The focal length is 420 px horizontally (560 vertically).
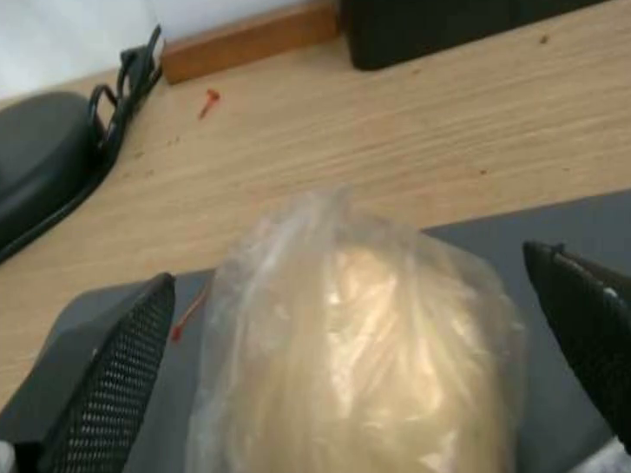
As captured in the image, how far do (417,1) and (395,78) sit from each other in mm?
40

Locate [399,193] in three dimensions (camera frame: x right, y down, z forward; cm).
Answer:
(4.1, -1.5, 20.8)

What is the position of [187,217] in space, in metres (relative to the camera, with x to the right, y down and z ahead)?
(-0.072, -0.008, 0.235)

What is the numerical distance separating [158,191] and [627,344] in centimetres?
24.2

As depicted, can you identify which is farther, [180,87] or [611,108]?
[180,87]

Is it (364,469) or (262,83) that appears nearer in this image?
(364,469)

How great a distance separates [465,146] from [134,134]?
0.24 metres

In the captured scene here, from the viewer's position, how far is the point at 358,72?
0.31 m

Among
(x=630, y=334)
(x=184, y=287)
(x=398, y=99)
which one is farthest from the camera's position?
(x=398, y=99)

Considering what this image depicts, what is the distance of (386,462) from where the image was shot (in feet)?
0.28

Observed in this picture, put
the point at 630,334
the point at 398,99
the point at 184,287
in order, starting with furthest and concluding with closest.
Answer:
the point at 398,99 → the point at 184,287 → the point at 630,334

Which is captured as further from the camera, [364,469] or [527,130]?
[527,130]

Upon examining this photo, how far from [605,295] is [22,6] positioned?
0.50 metres

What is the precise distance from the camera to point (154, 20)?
15.46 inches

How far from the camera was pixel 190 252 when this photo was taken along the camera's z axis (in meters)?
0.21

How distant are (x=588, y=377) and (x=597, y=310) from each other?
0.042 feet

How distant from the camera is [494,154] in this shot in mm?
212

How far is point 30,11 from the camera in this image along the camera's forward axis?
405 mm

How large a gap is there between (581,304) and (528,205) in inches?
3.75

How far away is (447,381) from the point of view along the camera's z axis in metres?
0.09

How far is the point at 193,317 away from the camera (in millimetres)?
182

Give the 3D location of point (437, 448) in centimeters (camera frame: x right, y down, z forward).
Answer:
(2.5, 3.3, 8.7)

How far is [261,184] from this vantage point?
0.789ft
